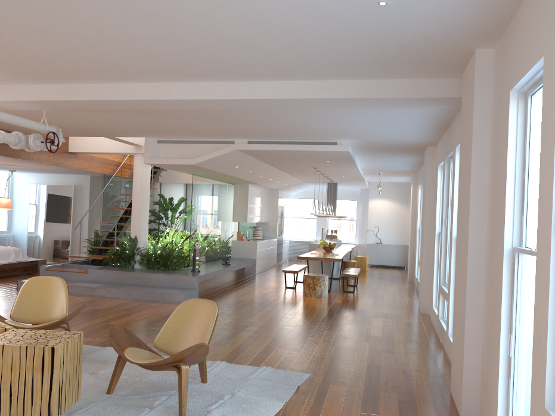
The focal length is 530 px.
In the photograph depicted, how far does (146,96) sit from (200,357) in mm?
2843

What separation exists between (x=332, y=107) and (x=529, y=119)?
8.01 ft

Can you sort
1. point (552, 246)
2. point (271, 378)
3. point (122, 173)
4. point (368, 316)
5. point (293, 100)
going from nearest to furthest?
point (552, 246)
point (271, 378)
point (293, 100)
point (368, 316)
point (122, 173)

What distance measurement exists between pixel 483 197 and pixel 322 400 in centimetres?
204

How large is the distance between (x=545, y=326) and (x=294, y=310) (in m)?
6.07

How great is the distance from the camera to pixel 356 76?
16.1ft

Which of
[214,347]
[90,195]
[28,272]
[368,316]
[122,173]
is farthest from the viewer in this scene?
[90,195]

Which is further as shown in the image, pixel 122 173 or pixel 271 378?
pixel 122 173

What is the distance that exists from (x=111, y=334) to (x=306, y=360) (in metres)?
2.15

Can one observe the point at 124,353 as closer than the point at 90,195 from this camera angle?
Yes

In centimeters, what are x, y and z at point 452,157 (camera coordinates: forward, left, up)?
(677, -223, 65)

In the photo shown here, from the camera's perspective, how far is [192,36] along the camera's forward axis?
398 centimetres

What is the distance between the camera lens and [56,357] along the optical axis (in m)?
3.56

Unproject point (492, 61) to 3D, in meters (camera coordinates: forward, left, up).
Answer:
(4.01, -1.62, 1.10)

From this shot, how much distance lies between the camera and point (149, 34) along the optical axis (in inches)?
156

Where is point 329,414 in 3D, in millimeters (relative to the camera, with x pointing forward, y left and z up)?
(3970, -394, -1554)

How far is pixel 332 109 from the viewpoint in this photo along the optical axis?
602cm

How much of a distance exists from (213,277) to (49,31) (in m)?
6.64

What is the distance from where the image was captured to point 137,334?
626cm

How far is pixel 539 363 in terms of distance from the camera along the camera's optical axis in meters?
2.53

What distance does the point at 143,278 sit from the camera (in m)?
9.34

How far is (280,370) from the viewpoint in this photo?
504 centimetres

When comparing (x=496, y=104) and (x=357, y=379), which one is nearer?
(x=496, y=104)
